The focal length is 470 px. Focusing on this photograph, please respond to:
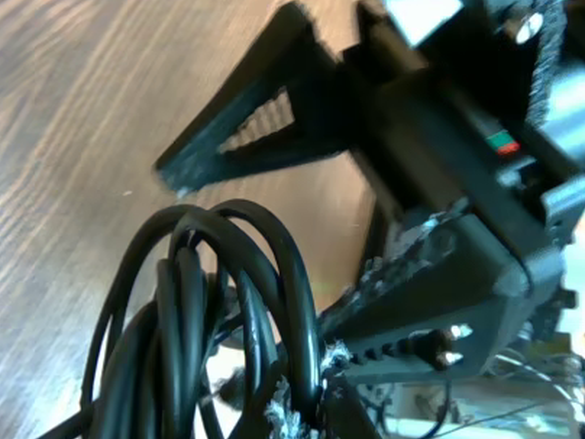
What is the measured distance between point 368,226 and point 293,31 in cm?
32.7

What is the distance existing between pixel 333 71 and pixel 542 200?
90 millimetres

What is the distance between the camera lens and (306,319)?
0.292ft

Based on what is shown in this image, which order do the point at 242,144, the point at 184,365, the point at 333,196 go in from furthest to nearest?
1. the point at 333,196
2. the point at 242,144
3. the point at 184,365

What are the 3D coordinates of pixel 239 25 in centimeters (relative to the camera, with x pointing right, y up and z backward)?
(-4.0, 14.9, -36.3)

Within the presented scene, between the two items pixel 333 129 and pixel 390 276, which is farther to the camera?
pixel 333 129

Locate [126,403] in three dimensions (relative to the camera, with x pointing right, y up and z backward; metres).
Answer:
(-0.033, -0.037, -0.096)

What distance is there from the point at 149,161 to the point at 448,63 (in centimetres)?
19.9

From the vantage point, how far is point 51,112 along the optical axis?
245mm

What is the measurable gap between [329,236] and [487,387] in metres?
1.07

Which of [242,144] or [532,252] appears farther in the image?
[242,144]

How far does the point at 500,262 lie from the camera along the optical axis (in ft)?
0.33

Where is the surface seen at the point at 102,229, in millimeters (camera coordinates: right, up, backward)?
(-102, -5, -257)

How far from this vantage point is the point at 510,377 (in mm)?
1210

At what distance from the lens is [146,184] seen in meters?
0.28

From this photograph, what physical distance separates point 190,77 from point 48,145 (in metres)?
0.11

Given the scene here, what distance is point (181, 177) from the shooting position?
175 millimetres

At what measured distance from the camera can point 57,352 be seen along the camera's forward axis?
0.758ft

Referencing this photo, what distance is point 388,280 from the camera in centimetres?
11.2

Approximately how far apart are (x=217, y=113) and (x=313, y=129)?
0.04 meters

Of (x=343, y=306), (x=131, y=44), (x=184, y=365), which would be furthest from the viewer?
(x=131, y=44)

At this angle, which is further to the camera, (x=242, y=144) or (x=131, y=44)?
(x=131, y=44)

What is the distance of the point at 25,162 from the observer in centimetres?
23.2
